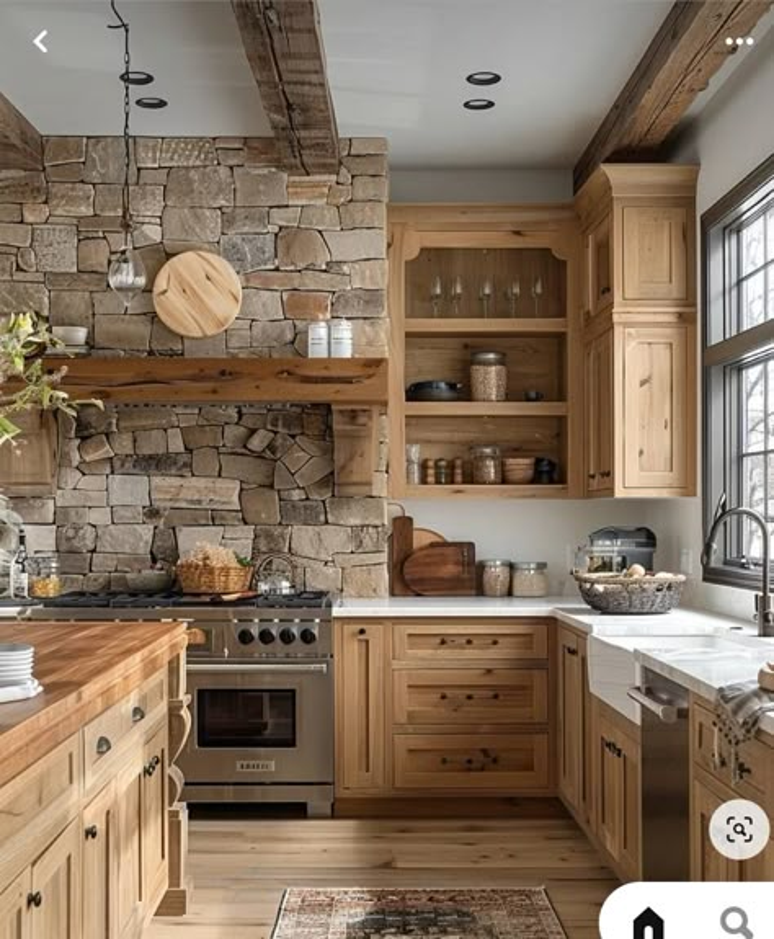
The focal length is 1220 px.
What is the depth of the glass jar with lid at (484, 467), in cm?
601.6
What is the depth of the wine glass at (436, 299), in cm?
609.0
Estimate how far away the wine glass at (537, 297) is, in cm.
604.5
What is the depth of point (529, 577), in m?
5.980
